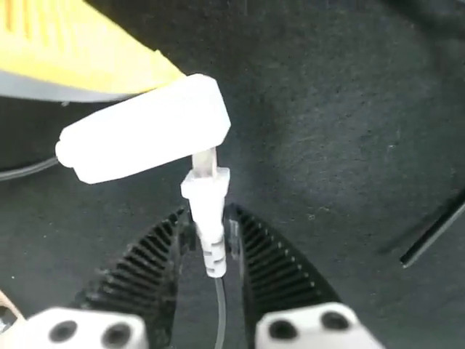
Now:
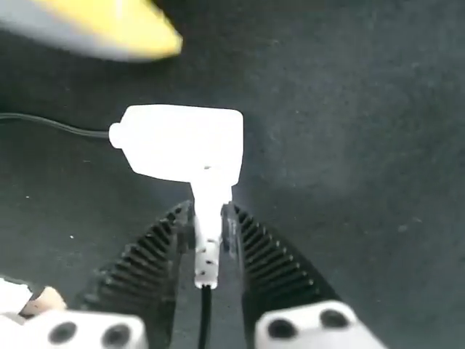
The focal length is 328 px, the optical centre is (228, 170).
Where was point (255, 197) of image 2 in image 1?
[160, 186]
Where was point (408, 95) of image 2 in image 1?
[299, 81]
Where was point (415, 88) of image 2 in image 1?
[304, 73]
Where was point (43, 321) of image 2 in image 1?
on the gripper
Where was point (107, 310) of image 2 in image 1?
on the gripper
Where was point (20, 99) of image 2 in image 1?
out of view
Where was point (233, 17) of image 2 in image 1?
out of view
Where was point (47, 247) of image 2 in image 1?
out of view
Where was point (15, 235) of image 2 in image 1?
out of view
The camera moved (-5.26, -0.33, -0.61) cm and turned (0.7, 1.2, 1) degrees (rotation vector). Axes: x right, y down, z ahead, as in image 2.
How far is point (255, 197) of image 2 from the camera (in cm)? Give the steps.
Match in image 1: (160, 186)
Lens distortion: small
With the camera's turn undone = (160, 186) rotated by (-0.7, -1.2, -1) degrees = (153, 191)
Disparity in x = 153 - 255 = -102 px
Pixels from centre = 153 - 228 = -75 px
Depth = (focal length · move right - pixels from centre · move ahead) / disparity = (328 · (-5.26) - (-75) · (-0.61)) / (-102) = (-1725.28 - 45.75) / (-102) = -1771.03 / (-102) = 17.4 cm
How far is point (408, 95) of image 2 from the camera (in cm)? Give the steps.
Match in image 1: (299, 81)
Lens distortion: small
With the camera's turn undone = (299, 81) rotated by (-0.7, -1.2, -1) degrees = (290, 85)
Disparity in x = 290 - 408 = -118 px
Pixels from centre = 290 - 228 = 62 px
Depth = (focal length · move right - pixels from centre · move ahead) / disparity = (328 · (-5.26) - 62 · (-0.61)) / (-118) = (-1725.28 - (-37.82)) / (-118) = -1687.46 / (-118) = 14.3 cm
